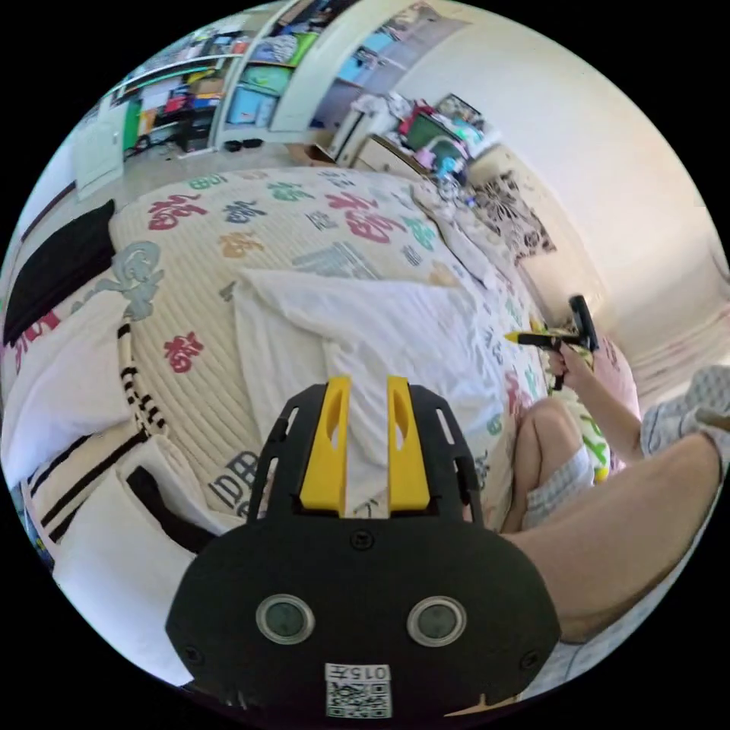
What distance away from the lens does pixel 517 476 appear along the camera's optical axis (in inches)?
18.87

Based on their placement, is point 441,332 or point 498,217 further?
point 498,217

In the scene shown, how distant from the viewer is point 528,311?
1.123m

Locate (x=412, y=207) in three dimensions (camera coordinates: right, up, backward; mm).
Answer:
(183, 692, -726)

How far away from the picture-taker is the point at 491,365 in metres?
0.581

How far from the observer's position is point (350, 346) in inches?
13.68

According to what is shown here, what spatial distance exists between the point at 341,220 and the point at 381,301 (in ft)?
0.849

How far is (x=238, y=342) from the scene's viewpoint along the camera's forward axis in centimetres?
25.6

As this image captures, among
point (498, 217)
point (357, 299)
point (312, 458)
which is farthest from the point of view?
point (498, 217)

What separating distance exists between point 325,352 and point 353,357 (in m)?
0.049

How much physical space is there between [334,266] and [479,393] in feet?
1.477

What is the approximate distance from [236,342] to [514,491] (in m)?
0.750

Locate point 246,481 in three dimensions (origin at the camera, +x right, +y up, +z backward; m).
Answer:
(-0.151, -0.136, -0.217)

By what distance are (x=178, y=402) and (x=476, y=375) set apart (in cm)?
60.9

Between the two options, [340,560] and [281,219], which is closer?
[340,560]

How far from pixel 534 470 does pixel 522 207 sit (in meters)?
1.686

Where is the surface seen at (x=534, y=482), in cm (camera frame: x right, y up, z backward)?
(44.8, -30.0, -42.5)

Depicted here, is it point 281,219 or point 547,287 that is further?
point 547,287

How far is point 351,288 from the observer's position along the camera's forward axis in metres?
0.394

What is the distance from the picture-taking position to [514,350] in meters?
0.747

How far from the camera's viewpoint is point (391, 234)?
0.543m

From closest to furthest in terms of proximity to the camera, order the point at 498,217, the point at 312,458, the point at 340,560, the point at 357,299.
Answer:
the point at 340,560
the point at 312,458
the point at 357,299
the point at 498,217

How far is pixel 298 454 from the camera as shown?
0.074 metres
